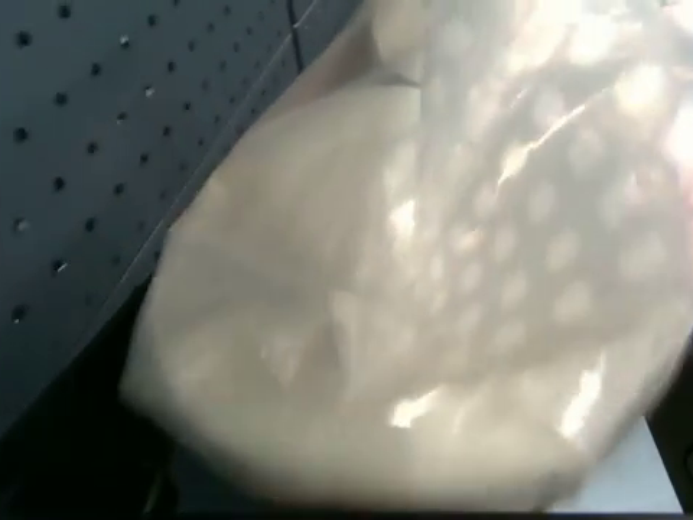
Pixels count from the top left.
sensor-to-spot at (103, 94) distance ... 234 millimetres
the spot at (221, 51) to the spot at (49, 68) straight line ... 135 millimetres
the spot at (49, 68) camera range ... 206 millimetres
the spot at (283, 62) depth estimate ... 404 millimetres
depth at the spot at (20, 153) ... 198 millimetres
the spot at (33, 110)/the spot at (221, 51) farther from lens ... the spot at (221, 51)
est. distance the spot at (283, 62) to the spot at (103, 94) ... 202 millimetres
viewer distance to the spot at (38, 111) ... 203 millimetres
